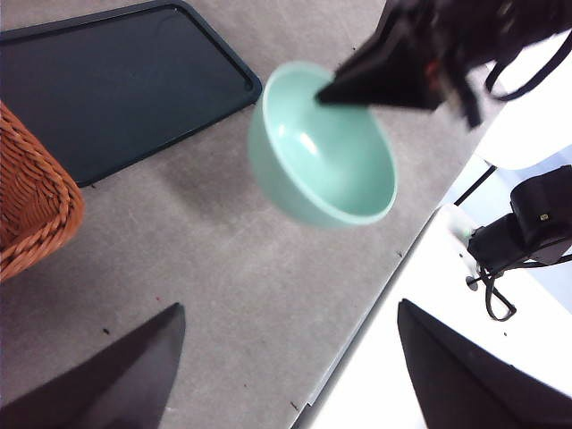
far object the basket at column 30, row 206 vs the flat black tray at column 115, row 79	the flat black tray
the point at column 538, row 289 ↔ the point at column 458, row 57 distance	43.3 centimeters
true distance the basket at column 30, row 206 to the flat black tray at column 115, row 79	17.6 centimeters
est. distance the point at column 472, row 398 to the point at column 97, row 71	42.3 centimeters
